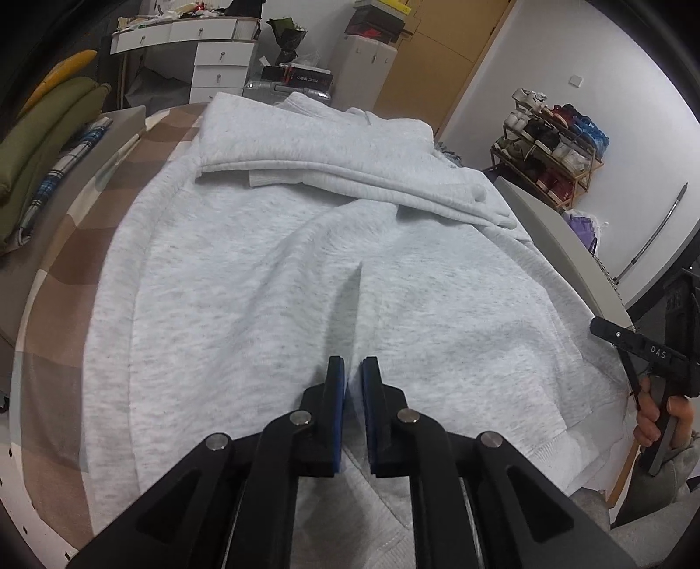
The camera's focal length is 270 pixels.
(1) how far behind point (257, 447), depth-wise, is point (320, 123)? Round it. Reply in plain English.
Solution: Looks like 27 centimetres.
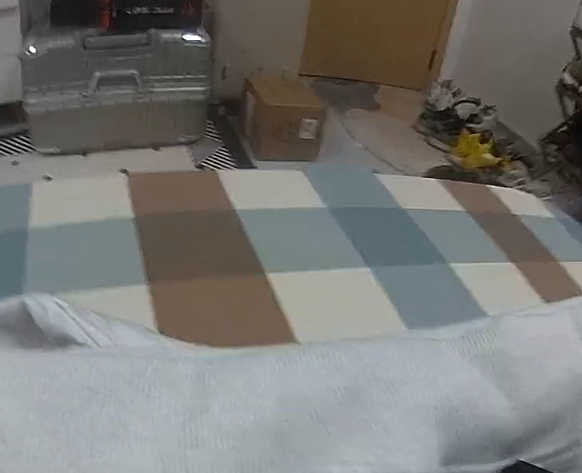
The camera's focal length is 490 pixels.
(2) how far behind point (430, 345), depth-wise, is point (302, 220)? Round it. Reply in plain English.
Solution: Looks like 11 centimetres.
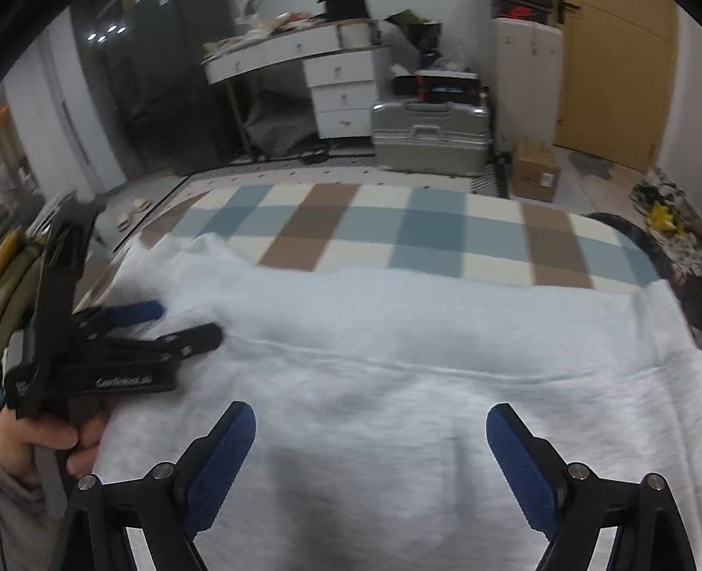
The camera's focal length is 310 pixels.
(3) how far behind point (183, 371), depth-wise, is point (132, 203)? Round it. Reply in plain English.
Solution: Looks like 154 centimetres.
